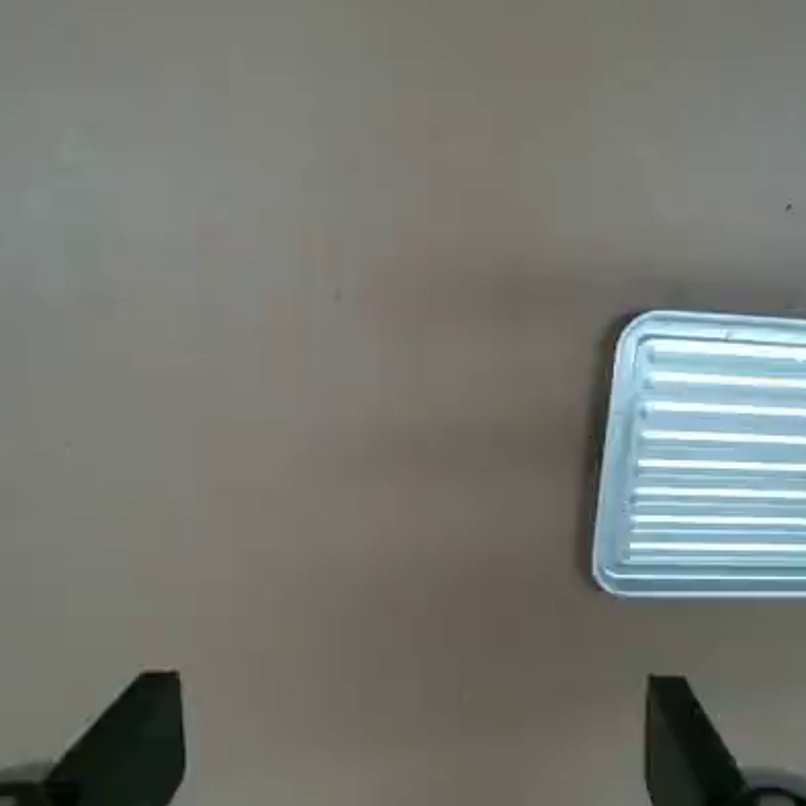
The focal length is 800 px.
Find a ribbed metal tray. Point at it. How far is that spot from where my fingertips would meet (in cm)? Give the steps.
Where the fingertips would meet: at (419, 688), depth ≈ 15.6 cm
Ribbed metal tray: at (774, 449), depth ≈ 55.6 cm
Ahead = object depth - fingertip depth = 55.6 - 15.6 = 40.0 cm
Right of the fingertips ≈ 22.8 cm
Down from the fingertips ≈ -3.8 cm
Distance = √(ahead² + right² + down²) = √(40.0² + 22.8² + (-3.8)²) = 46.2 cm
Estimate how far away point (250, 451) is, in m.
0.505
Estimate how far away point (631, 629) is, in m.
0.577
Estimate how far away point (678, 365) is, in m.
0.520
